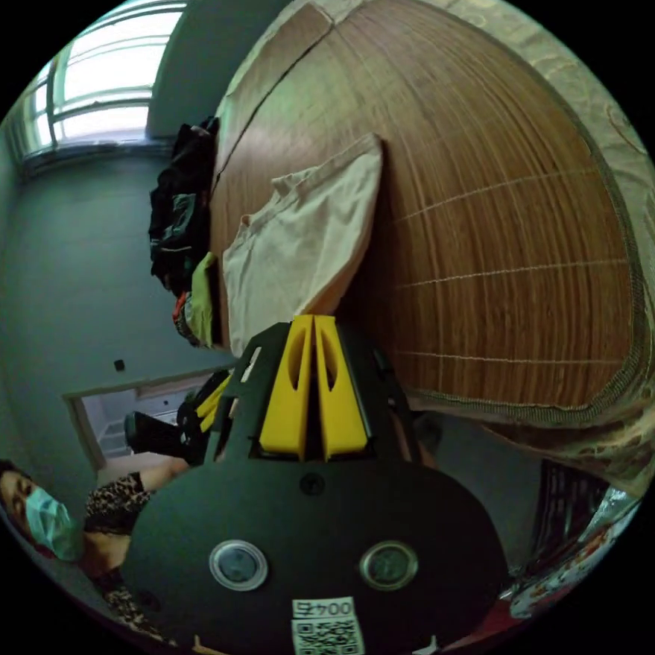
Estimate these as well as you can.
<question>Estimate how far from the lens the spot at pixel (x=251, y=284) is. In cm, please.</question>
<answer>Estimated at 48.6 cm.</answer>
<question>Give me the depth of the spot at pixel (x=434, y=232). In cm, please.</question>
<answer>Around 17.3 cm.</answer>
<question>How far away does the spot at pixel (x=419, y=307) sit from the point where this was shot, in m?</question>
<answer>Its depth is about 0.197 m.</answer>
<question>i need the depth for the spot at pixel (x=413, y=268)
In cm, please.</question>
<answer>The camera is 19.8 cm from the spot at pixel (x=413, y=268).</answer>
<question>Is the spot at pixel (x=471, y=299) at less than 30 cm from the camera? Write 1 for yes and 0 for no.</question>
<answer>1</answer>
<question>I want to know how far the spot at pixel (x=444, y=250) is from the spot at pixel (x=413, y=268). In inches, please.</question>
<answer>My estimate is 1.5 in.</answer>
